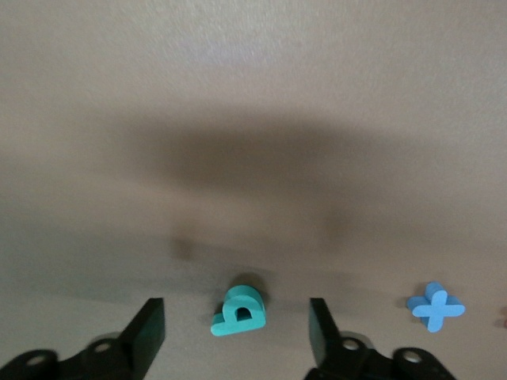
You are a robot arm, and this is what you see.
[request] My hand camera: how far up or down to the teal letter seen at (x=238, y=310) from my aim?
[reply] down: 5 mm
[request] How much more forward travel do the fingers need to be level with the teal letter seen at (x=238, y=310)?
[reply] 9 mm
